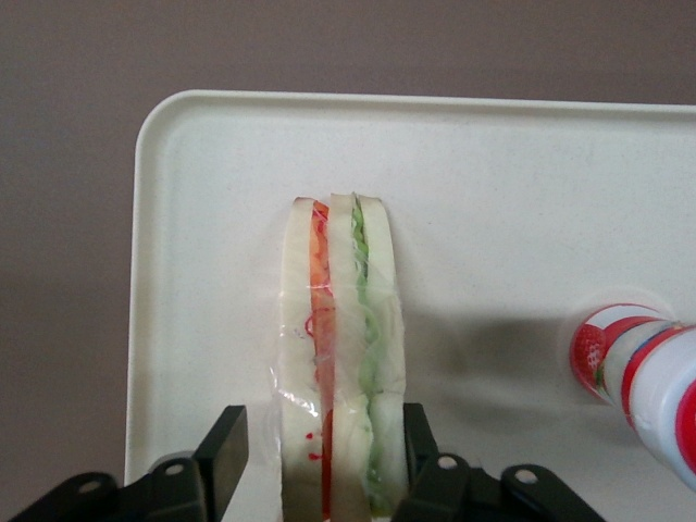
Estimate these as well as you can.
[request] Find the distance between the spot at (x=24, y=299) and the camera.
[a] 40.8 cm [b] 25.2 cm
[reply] b
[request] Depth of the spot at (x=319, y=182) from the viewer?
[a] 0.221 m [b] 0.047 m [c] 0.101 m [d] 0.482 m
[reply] a
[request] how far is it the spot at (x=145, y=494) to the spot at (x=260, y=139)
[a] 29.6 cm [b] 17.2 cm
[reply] b
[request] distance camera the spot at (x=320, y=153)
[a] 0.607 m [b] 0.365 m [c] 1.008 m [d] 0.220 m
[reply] d
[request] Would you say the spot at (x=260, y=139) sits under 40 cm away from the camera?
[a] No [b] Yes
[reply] b
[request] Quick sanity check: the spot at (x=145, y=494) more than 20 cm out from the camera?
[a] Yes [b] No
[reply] b
